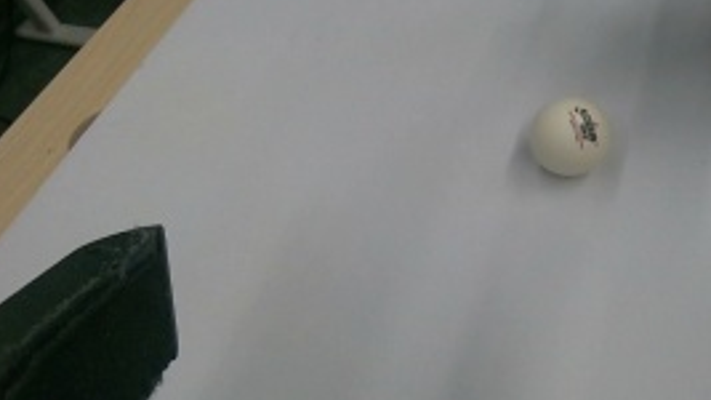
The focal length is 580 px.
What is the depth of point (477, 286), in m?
0.278
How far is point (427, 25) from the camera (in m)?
0.394
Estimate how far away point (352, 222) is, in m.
0.311
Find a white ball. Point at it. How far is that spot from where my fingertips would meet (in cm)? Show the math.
Where the fingertips would meet: at (457, 241), depth ≈ 11.2 cm
White ball: at (565, 134), depth ≈ 27.7 cm
Forward = object depth − fingertip depth = 27.7 − 11.2 = 16.5 cm
Right of the fingertips ≈ 6.8 cm
Down from the fingertips ≈ -4.1 cm
Distance = √(forward² + right² + down²) = √(16.5² + 6.8² + (-4.1)²) = 18.3 cm
